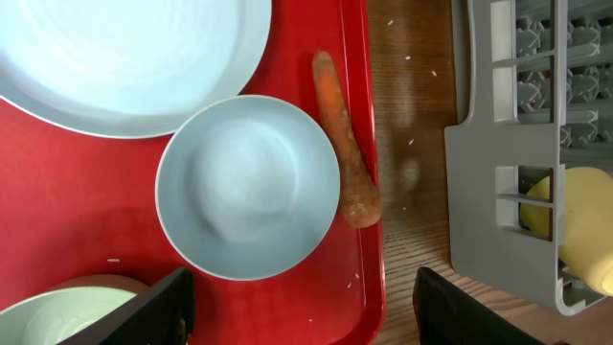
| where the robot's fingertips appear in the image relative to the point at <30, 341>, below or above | above |
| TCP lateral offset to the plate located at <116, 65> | left by 123 mm |
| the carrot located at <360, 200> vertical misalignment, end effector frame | down by 54 mm |
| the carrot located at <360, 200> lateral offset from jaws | right by 42 mm |
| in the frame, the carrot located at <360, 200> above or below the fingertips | above |
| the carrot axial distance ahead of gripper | 139 mm |
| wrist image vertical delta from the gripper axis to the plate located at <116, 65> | up by 47 mm |
